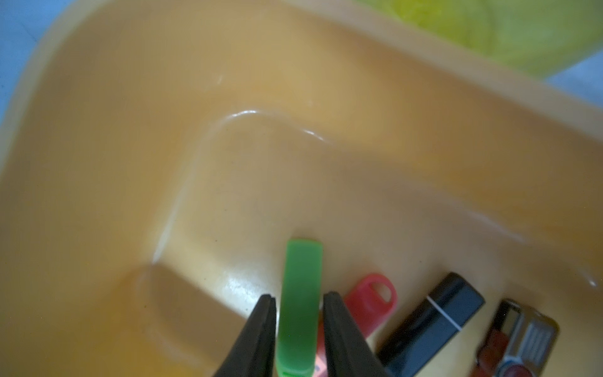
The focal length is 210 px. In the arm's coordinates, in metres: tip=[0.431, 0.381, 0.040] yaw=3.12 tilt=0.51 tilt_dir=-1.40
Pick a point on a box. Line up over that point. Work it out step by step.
Box: at (98, 98)
Going straight down, the gripper lands at: (299, 305)
Error right in the picture ~ -0.070 m
Error up in the picture ~ 0.078 m
Picture right, in the arm's axes = (cos(yaw), sin(yaw)) = (cos(3.12), sin(3.12)) = (-1.000, 0.022)
Picture up, in the arm's axes = (-sin(yaw), cos(yaw)) = (-0.022, -1.000)
Move = error right * picture right + error up * picture up = -0.070 * (-1.000, 0.022) + 0.078 * (-0.022, -1.000) = (0.068, -0.080) m
Goal = tip + move = (0.431, 0.381) + (0.068, -0.080) = (0.499, 0.301) m
Distance to move = sqrt(0.068**2 + (-0.080)**2) = 0.105 m
Already lined up (within 0.02 m)? 0.105 >= 0.02, so no
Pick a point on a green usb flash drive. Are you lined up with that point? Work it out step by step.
Green usb flash drive: at (300, 293)
Going straight down, the gripper lands at: (299, 305)
Error right in the picture ~ 0.000 m
Error up in the picture ~ 0.006 m
Picture right, in the arm's axes = (cos(yaw), sin(yaw)) = (cos(3.12), sin(3.12)) = (-1.000, 0.022)
Picture up, in the arm's axes = (-sin(yaw), cos(yaw)) = (-0.022, -1.000)
Move = error right * picture right + error up * picture up = 0.000 * (-1.000, 0.022) + 0.006 * (-0.022, -1.000) = (0.000, -0.006) m
Goal = tip + move = (0.431, 0.381) + (0.000, -0.006) = (0.431, 0.375) m
Distance to move = sqrt(0.000**2 + (-0.006)**2) = 0.006 m
Lined up (within 0.02 m)? 0.006 < 0.02, so yes
